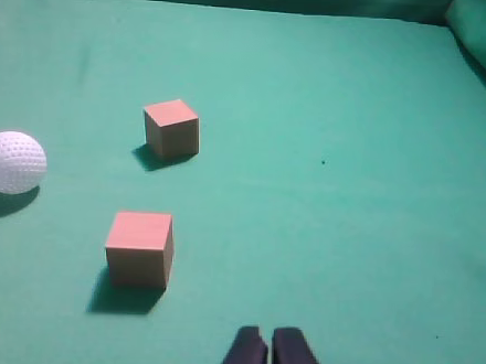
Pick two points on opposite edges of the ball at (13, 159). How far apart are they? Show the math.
Actual size ≈ 4.0 cm
Opposite edges: (13, 130), (13, 194)
Size in pixels = 194 - 130 = 64 px
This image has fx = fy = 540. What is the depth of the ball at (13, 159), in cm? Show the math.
Distance from the camera = focal length · actual size / size in pixels = 540 · 4.0 / 64 = 33.8 cm
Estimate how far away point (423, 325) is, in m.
0.276
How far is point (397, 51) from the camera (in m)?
0.563
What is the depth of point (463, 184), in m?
0.377
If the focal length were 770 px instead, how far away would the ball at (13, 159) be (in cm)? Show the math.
Distance from the camera = focal length · actual size / size in pixels = 770 · 4.0 / 64 = 48.1 cm
